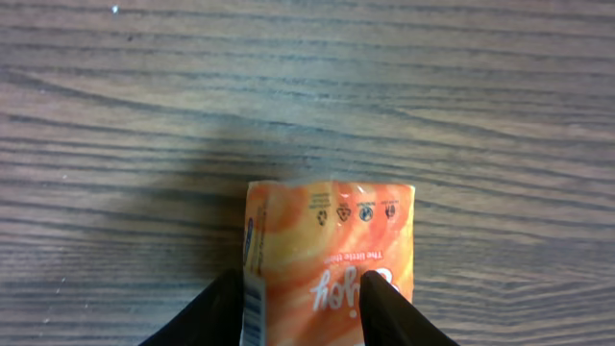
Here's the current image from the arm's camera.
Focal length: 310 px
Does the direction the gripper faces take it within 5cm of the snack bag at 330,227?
Yes.
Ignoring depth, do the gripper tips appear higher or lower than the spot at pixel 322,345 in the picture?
Higher.
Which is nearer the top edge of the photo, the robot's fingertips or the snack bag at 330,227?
The snack bag at 330,227.
